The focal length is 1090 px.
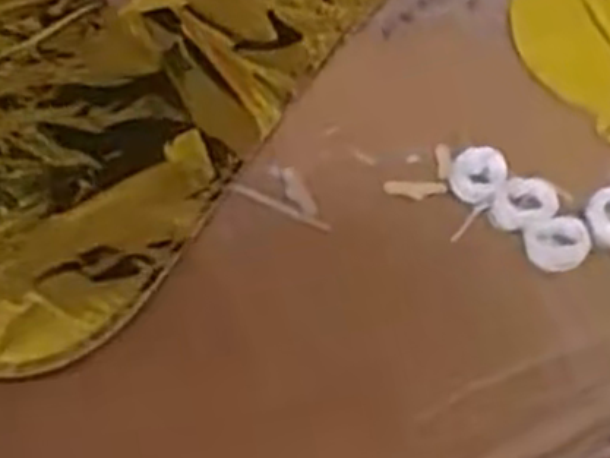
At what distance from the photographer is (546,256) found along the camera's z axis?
1.554 feet

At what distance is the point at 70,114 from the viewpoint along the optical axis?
50.2 centimetres

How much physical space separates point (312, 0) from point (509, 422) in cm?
23.2

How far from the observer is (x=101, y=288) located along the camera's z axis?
45.0 centimetres

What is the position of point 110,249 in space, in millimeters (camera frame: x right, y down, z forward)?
(-82, 9, 457)

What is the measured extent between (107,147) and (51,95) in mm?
42

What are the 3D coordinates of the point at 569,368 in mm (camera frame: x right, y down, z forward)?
(106, 55, 449)

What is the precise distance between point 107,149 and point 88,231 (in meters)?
0.049

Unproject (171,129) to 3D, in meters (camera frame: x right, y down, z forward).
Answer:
(-0.062, -0.046, 0.501)

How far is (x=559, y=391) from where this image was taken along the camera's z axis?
44.4 centimetres

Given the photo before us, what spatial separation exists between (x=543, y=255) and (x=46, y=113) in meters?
0.234

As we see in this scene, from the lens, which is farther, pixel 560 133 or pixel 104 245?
pixel 560 133

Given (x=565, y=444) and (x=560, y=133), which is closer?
(x=565, y=444)

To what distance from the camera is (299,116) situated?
0.511 m

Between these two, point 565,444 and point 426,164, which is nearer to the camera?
point 565,444

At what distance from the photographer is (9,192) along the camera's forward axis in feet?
1.561

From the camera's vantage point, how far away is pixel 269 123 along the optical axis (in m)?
0.508

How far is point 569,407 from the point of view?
1.446ft

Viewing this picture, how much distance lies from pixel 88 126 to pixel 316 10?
131mm

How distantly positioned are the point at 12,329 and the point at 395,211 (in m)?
0.173

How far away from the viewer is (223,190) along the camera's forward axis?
1.587ft
